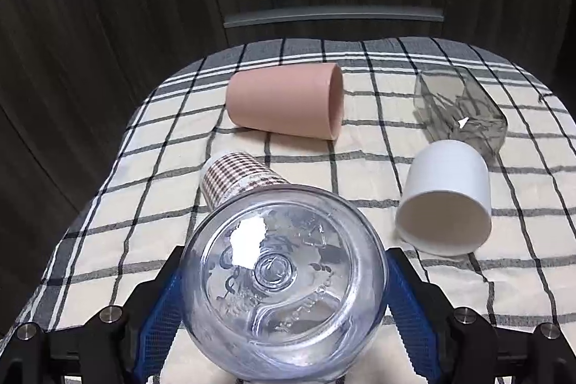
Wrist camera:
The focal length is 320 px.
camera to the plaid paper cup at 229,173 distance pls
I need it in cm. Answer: 21.7 cm
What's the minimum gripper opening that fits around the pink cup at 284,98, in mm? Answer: 65 mm
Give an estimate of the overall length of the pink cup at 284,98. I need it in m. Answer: 0.121 m
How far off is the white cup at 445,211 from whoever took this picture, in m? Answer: 0.185 m
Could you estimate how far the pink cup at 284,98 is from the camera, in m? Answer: 0.280 m
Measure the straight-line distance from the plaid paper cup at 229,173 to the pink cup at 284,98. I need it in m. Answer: 0.098 m
